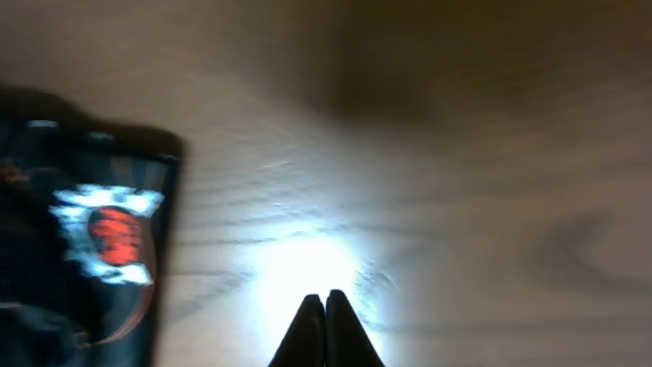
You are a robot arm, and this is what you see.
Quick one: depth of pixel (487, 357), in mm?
around 178 millimeters

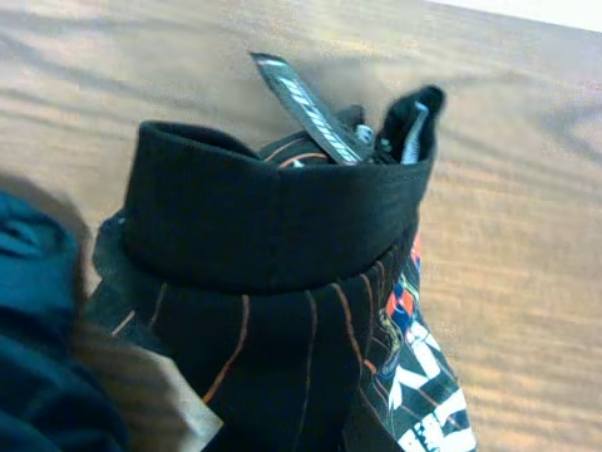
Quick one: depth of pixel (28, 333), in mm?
around 202 millimeters

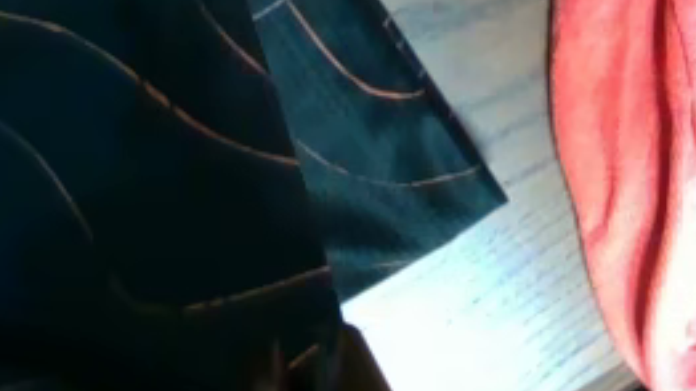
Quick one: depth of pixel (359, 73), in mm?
around 180 millimeters

